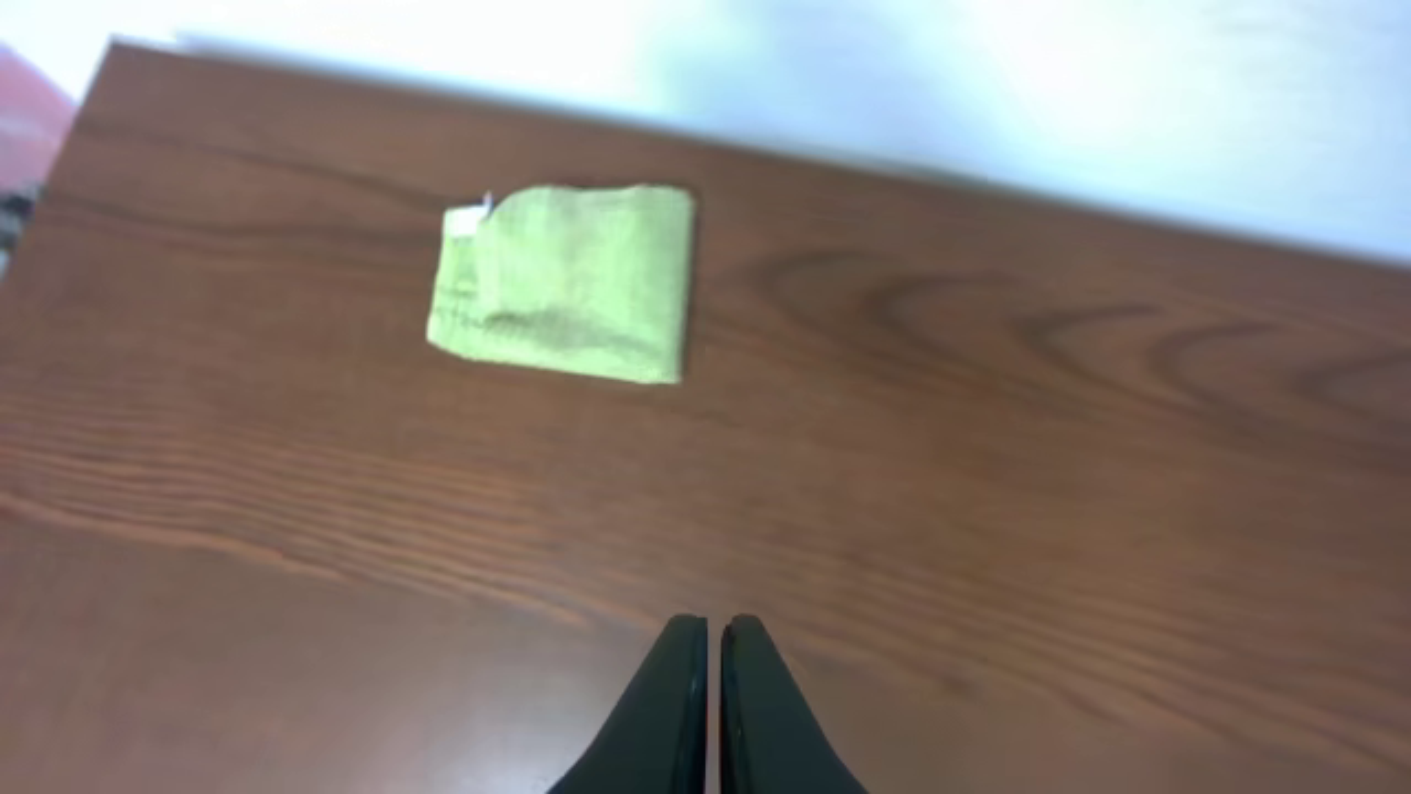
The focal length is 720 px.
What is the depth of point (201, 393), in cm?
49.0
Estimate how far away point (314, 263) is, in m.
0.517
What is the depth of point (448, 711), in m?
0.441
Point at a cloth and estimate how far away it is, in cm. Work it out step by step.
Position in the image: (561, 274)
Edge pixels: (439, 268), (685, 287)
Span in pixels = √((685 - 439)² + (287 - 268)²) = 247 px
Real span ≈ 17.5 cm
Depth = focal length · real span / span in pixels = 720 · 17.5 / 247 = 51.0 cm
